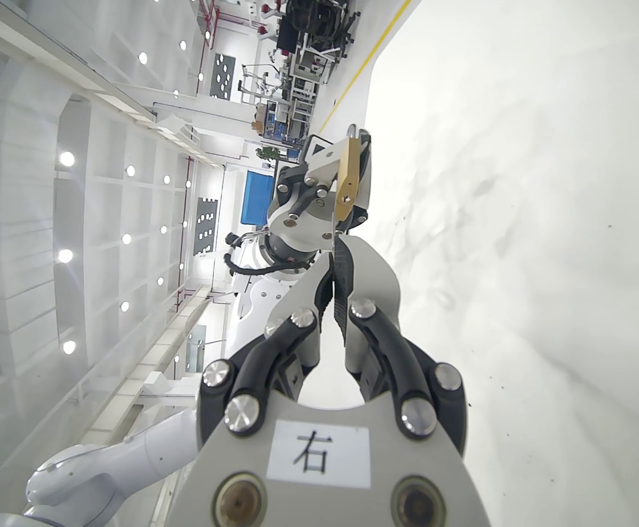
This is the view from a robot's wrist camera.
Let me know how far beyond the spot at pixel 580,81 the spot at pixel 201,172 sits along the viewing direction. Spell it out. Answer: Five hundred ninety-five centimetres
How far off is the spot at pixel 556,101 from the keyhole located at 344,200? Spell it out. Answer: Sixteen centimetres
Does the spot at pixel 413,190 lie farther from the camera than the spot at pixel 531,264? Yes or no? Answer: Yes
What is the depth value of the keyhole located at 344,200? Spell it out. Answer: Fifteen centimetres
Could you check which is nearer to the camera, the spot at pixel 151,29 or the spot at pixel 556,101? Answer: The spot at pixel 556,101
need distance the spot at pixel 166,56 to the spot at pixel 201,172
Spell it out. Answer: Two hundred forty-seven centimetres
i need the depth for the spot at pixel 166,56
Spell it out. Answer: Four hundred thirty-one centimetres
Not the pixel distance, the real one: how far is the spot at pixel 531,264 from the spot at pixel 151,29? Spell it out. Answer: Six hundred ten centimetres
